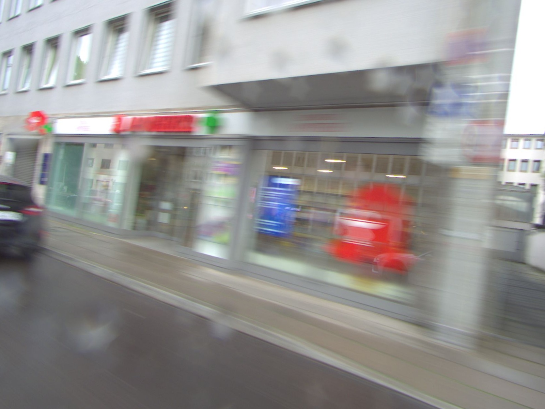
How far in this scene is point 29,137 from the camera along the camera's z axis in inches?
528

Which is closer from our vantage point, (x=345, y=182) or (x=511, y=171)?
(x=345, y=182)

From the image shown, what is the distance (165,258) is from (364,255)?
4662 millimetres

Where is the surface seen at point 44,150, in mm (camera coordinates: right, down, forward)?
(-8143, -1846, 12682)

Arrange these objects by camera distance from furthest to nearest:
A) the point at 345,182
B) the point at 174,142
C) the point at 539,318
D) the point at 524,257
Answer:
the point at 524,257
the point at 345,182
the point at 174,142
the point at 539,318

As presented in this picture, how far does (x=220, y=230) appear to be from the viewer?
736 cm

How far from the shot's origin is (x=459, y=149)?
4.73 meters

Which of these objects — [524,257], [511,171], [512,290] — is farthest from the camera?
[511,171]

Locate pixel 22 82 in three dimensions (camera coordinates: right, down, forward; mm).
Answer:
(-10411, -4903, 14896)

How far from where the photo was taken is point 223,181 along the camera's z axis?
24.7 ft

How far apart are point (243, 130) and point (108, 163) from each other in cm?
714

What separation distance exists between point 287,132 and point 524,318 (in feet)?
19.6

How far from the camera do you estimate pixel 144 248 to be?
28.9 feet

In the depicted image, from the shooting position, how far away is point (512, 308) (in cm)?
709

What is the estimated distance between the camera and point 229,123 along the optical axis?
768 cm

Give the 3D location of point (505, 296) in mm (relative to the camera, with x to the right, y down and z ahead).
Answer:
(6170, 2341, 8462)

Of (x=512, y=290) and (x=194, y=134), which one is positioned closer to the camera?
(x=194, y=134)

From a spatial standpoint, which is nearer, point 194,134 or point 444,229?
point 444,229

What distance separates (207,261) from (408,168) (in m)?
5.57

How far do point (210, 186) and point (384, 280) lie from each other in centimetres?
423

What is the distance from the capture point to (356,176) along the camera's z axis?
11.7 meters

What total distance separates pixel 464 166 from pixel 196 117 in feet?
19.7

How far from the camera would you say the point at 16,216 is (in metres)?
6.08
